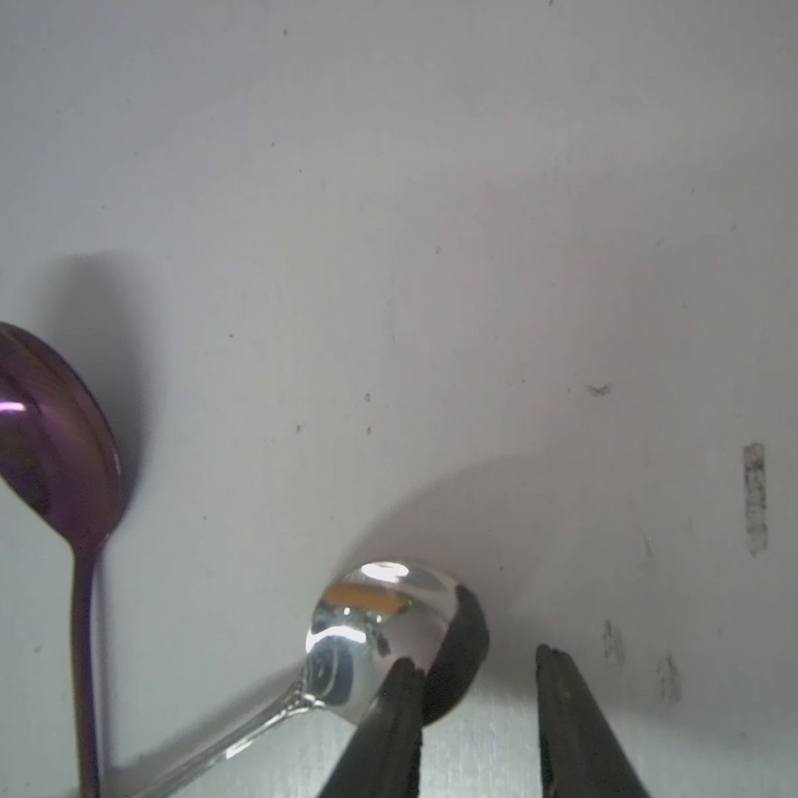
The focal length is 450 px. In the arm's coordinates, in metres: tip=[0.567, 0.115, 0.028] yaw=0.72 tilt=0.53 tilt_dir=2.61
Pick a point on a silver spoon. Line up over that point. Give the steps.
Silver spoon: pixel (394, 610)
Spot straight below the gripper: (463, 673)
Error right in the picture ≈ -0.014 m
Error up in the picture ≈ 0.013 m
Picture right, in the arm's axes = (cos(yaw), sin(yaw)) = (cos(0.72), sin(0.72)) = (0.752, 0.659)
Picture up, in the arm's axes = (-sin(yaw), cos(yaw)) = (-0.659, 0.752)
Move = error right × picture right + error up × picture up = -0.014 × (0.752, 0.659) + 0.013 × (-0.659, 0.752) = (-0.019, 0.001) m
Target = tip + move = (0.567, 0.115) + (-0.019, 0.001) = (0.548, 0.116) m
Distance to move = √((-0.019)² + 0.001²) = 0.019 m
Already lined up (within 0.02 m)? 0.019 < 0.02, so yes
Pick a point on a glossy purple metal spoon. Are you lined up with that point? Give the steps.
Glossy purple metal spoon: pixel (26, 405)
Spot straight below the gripper: (463, 673)
Error right in the picture ≈ -0.102 m
Error up in the picture ≈ 0.052 m
Picture right, in the arm's axes = (cos(yaw), sin(yaw)) = (cos(0.72), sin(0.72)) = (0.752, 0.659)
Picture up, in the arm's axes = (-sin(yaw), cos(yaw)) = (-0.659, 0.752)
Move = error right × picture right + error up × picture up = -0.102 × (0.752, 0.659) + 0.052 × (-0.659, 0.752) = (-0.111, -0.028) m
Target = tip + move = (0.567, 0.115) + (-0.111, -0.028) = (0.456, 0.087) m
Distance to move = √((-0.111)² + (-0.028)²) = 0.114 m
Lined up (within 0.02 m)? 0.114 ≥ 0.02, so no
